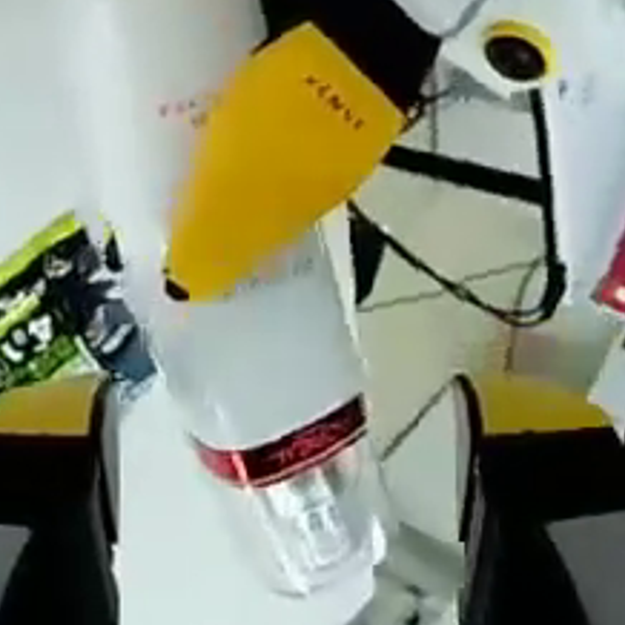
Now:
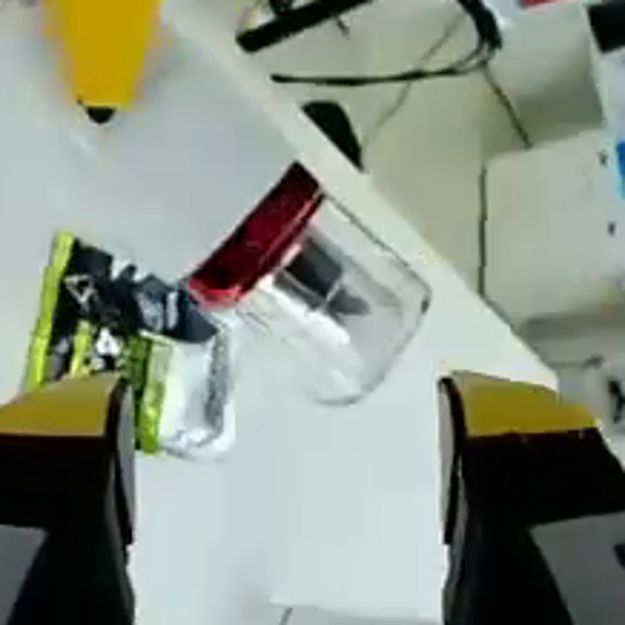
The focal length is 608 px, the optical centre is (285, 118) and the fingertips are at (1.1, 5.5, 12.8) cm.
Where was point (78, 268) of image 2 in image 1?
[65, 253]
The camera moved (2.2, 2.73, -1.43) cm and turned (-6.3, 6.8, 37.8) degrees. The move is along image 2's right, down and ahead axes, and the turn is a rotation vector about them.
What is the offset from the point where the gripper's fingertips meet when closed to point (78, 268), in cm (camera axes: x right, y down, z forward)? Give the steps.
In image 1: (65, 253)
Lens distortion: too large to triangulate
Depth by eye ≈ 32.8 cm
Right of the camera ≈ -11.9 cm
Down from the camera ≈ 8.6 cm
Offset = (right, down, depth) - fingertips = (-11.9, 8.6, 32.8) - (1.1, 5.5, 12.8) = (-13.0, 3.1, 20.0) cm
Between the fingers? no
